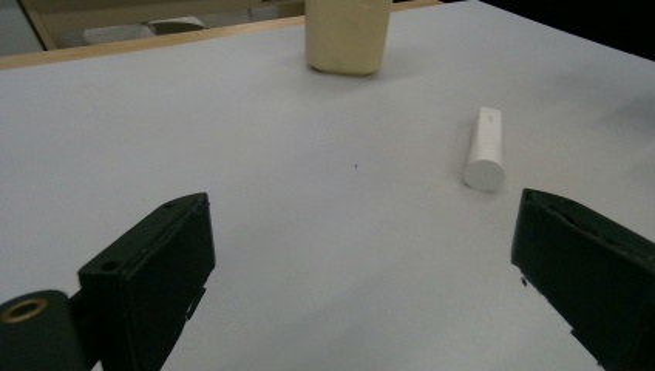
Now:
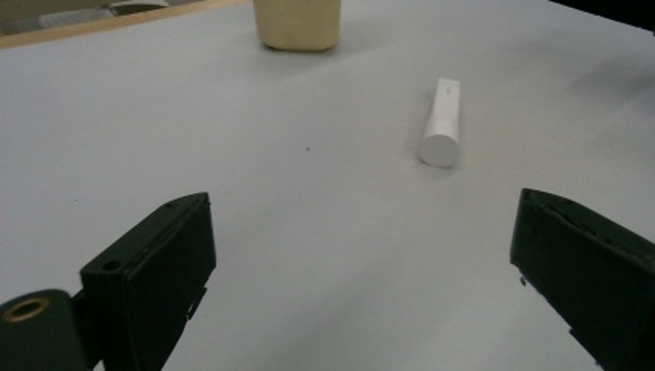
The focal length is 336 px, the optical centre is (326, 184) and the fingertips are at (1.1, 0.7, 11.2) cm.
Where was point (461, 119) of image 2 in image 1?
[503, 146]
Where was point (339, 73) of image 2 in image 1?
[382, 97]
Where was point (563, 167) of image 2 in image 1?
[601, 197]
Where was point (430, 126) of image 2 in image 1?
[475, 151]
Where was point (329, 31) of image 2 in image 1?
[374, 57]
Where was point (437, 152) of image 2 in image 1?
[483, 176]
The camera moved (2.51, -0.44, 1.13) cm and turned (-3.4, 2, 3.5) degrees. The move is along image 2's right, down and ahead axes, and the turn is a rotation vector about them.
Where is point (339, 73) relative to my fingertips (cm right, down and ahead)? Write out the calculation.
In image 1: (382, 97)
Lens distortion: small
Without the rotation = (382, 97) rotated by (3.4, -2, -3.5) degrees = (365, 73)
Shift in x = 365 − 339 = 26 px
Pixels from centre = 365 − 326 = 39 px
Depth = (focal length × move right − pixels from centre × move ahead) / shift = (336 × 2.51 − 39 × 1.13) / 26 = (843.36 − 44.07) / 26 = 799.29 / 26 = 30.7 cm
Right of the camera = (x − centre x) × depth / focal length = (339 − 326) × 30.7 / 336 = 1.2 cm
Down from the camera = (y − centre y) × depth / focal length = (73 − 184) × 30.7 / 336 = -10.1 cm
Offset = (right, down, depth) − fingertips = (1.2, -10.1, 30.7) − (1.1, 0.7, 11.2) = (0.1, -10.8, 19.5) cm
Between the fingers? no
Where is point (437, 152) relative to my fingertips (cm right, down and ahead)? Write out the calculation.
In image 1: (483, 176)
Lens distortion: small
Without the rotation = (483, 176) rotated by (3.4, -2, -3.5) degrees = (468, 147)
Shift in x = 468 − 437 = 31 px
Pixels from centre = 468 − 326 = 142 px
Depth = (focal length × move right − pixels from centre × move ahead) / shift = (336 × 2.51 − 142 × 1.13) / 31 = (843.36 − 160.46) / 31 = 682.9 / 31 = 22.0 cm
Right of the camera = (x − centre x) × depth / focal length = (437 − 326) × 22.0 / 336 = 7.3 cm
Down from the camera = (y − centre y) × depth / focal length = (152 − 184) × 22.0 / 336 = -2.1 cm
Offset = (right, down, depth) − fingertips = (7.3, -2.1, 22.0) − (1.1, 0.7, 11.2) = (6.2, -2.8, 10.8) cm
Between the fingers? no
